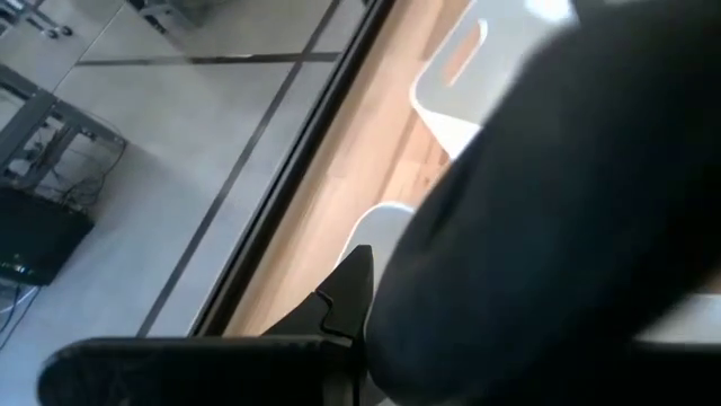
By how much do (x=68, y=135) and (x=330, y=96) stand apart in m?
2.840

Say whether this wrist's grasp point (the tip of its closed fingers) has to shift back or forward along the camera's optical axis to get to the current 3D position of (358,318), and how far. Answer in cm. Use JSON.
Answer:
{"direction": "back", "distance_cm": 3.9}

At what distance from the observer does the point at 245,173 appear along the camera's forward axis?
6.159 feet

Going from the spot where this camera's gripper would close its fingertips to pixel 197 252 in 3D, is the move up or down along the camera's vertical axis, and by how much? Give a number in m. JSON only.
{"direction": "down", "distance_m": 0.202}

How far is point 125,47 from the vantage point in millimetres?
3578

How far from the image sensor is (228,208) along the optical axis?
5.928ft

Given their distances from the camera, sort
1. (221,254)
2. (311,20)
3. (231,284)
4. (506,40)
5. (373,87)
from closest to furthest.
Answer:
(506,40)
(231,284)
(373,87)
(221,254)
(311,20)

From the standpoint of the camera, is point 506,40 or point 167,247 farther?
point 167,247

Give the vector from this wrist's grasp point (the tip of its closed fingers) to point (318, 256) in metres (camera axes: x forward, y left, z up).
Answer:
(0.212, 0.049, -0.025)

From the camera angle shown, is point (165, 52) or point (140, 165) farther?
point (165, 52)

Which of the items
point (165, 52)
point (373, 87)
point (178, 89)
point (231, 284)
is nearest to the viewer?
point (231, 284)

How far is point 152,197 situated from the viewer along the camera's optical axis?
2.153m

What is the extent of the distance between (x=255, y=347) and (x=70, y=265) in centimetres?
284.0

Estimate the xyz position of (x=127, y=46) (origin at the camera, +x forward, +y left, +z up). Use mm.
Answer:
(3546, 2309, 1564)

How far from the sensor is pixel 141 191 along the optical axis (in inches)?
88.33

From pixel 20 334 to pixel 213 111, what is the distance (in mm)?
1719

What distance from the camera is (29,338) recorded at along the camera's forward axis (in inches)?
80.46

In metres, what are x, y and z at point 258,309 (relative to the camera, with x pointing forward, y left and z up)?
(0.324, 0.093, -0.092)

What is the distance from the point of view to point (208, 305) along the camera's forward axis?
0.334 meters

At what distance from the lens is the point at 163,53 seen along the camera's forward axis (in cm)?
309.0

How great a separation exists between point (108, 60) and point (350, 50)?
4293 mm

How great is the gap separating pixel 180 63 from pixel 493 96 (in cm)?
314.8

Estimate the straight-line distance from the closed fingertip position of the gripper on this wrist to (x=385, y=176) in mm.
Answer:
222

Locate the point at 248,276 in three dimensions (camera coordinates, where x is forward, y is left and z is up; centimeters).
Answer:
(34.3, 10.8, -6.6)

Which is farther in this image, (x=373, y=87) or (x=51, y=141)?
(x=51, y=141)

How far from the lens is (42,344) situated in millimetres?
1972

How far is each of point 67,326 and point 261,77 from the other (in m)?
1.763
